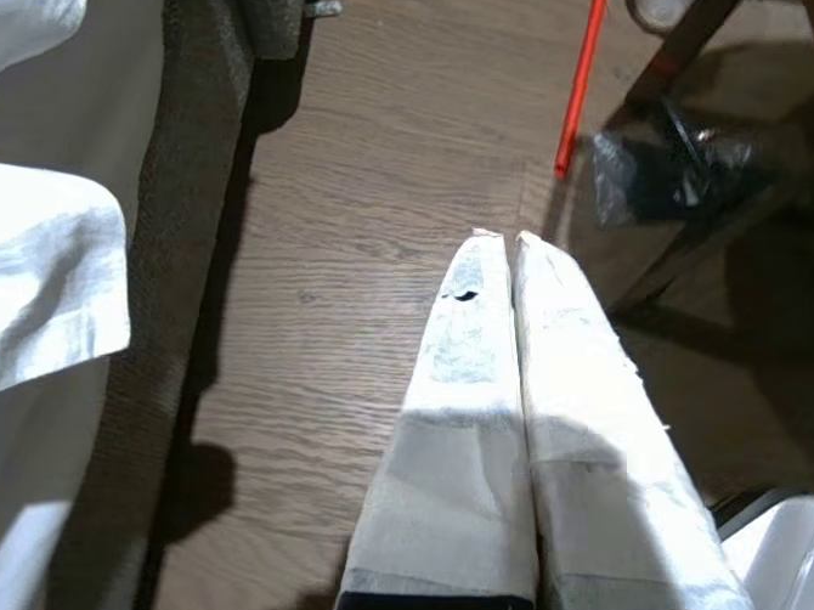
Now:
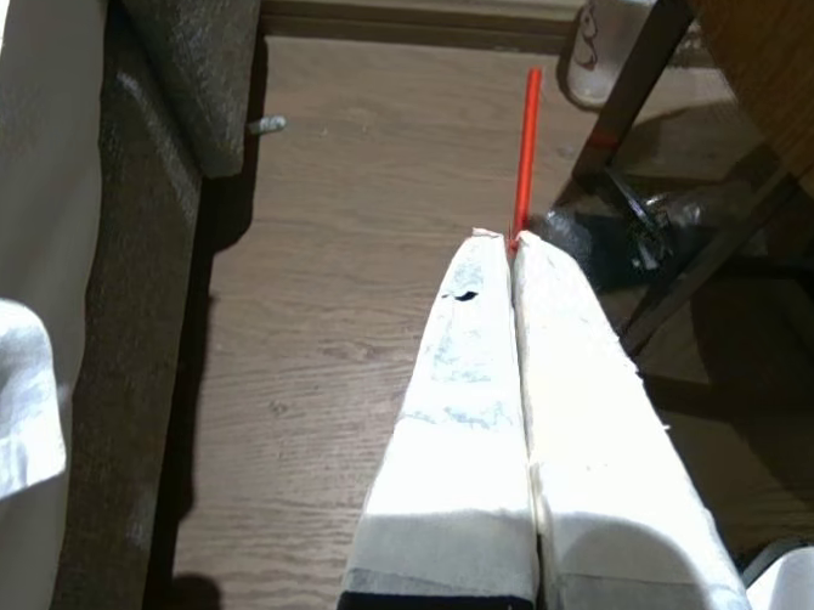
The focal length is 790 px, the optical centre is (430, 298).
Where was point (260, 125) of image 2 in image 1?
[316, 9]
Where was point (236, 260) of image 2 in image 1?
[278, 144]
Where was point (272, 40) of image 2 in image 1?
out of view
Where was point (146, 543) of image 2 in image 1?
[172, 411]
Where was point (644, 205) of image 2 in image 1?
[694, 139]
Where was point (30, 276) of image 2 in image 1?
[93, 148]
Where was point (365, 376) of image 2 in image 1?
[393, 275]
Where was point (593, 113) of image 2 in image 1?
[657, 37]
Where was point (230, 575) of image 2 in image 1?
[245, 449]
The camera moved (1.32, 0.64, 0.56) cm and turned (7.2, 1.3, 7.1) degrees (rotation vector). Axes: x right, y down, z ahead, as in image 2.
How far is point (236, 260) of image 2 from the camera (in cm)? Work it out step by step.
In image 1: (278, 144)
Lens distortion: small
Without the rotation = (278, 144) rotated by (-7.2, -1.3, -7.1) degrees = (250, 265)
Disparity in x = 250 - 236 = 14 px
Pixels from centre = 250 - 430 = -180 px
Depth = (focal length * move right - pixels from centre * move ahead) / disparity = (790 * 1.32 - (-180) * 0.56) / 14 = (1042.8 - (-100.8)) / 14 = 1143.6 / 14 = 81.7 cm
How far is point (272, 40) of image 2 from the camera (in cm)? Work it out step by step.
In image 1: out of view, so can't triangulate
Depth ~ 90.0 cm
